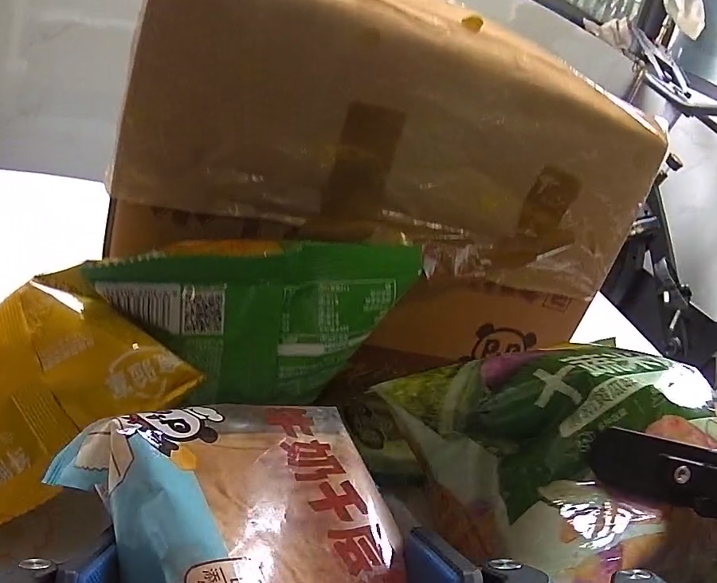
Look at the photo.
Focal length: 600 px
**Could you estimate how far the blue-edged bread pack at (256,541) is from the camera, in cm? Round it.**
The blue-edged bread pack at (256,541) has a depth from the camera of 11 centimeters.

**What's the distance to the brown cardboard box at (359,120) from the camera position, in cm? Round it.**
Measured from the camera, the brown cardboard box at (359,120) is 27 centimeters away.

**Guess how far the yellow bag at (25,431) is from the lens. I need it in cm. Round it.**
The yellow bag at (25,431) has a depth from the camera of 18 centimeters.

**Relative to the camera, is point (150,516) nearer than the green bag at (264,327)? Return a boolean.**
true

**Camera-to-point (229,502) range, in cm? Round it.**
In this image, the depth of point (229,502) is roughly 12 centimeters.

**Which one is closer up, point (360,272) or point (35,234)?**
Between point (35,234) and point (360,272), the nearer to the camera turns out to be point (360,272).

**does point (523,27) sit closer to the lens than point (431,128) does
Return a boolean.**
false

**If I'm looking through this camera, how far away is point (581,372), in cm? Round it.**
The depth of point (581,372) is 20 centimeters.

